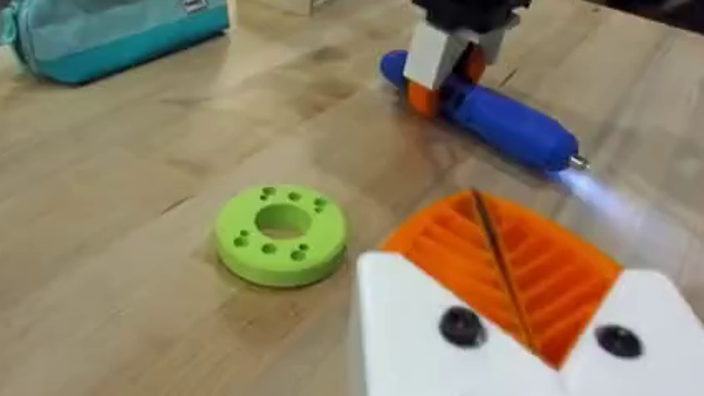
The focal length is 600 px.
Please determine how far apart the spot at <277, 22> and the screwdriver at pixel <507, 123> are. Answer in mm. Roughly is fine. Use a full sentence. As the crow flies, the spot at <277, 22> to the screwdriver at pixel <507, 123> is 338 mm.
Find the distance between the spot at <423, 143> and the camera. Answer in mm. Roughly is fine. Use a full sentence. The camera sees the spot at <423, 143> at a depth of 542 mm.
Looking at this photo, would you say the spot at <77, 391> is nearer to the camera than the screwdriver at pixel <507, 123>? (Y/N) Y
